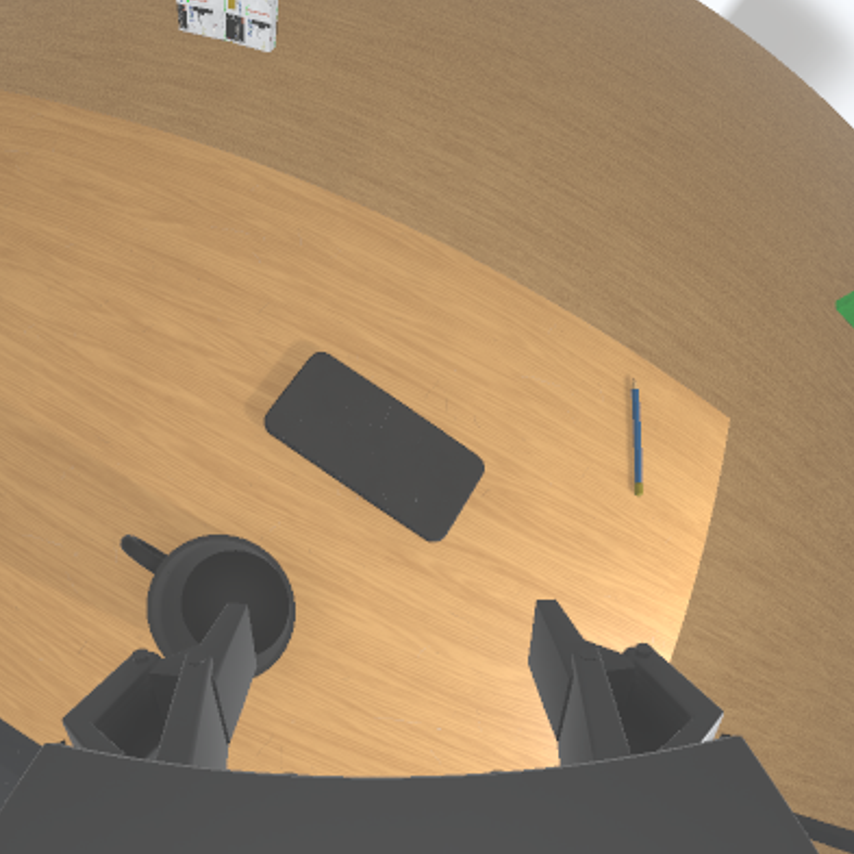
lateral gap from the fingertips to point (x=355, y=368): left: 2.6 cm
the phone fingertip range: 24.5 cm
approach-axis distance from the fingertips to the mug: 18.0 cm
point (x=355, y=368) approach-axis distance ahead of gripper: 28.1 cm
